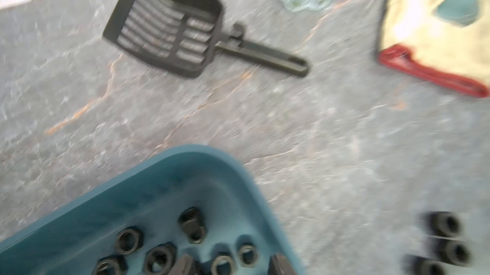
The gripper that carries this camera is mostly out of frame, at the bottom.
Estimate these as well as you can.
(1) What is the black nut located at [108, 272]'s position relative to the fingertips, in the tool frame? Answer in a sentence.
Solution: The fingertips need to go 10.8 centimeters to the left, 7.3 centimeters down and 4.3 centimeters forward.
